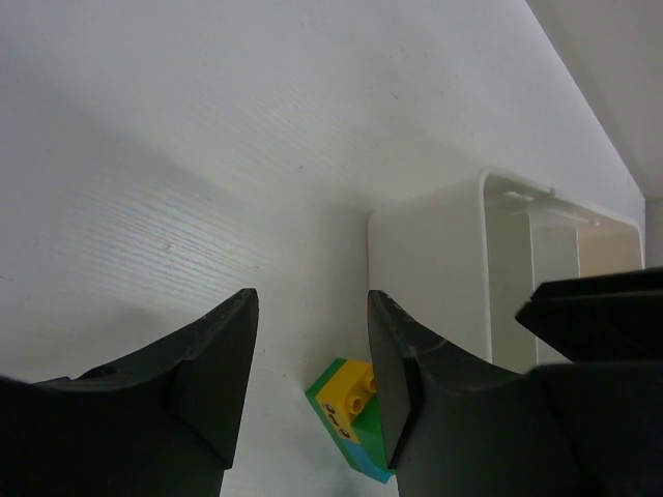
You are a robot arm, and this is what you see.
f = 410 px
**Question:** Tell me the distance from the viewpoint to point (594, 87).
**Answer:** About 24.2 inches

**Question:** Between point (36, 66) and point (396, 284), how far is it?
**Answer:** About 7.9 inches

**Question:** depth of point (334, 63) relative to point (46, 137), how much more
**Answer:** About 4.2 inches

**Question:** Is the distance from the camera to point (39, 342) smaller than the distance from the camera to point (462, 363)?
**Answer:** No

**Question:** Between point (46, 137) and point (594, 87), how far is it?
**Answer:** About 28.2 inches

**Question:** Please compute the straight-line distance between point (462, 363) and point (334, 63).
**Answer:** About 9.5 inches

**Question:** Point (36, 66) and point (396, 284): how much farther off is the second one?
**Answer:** About 3.3 inches

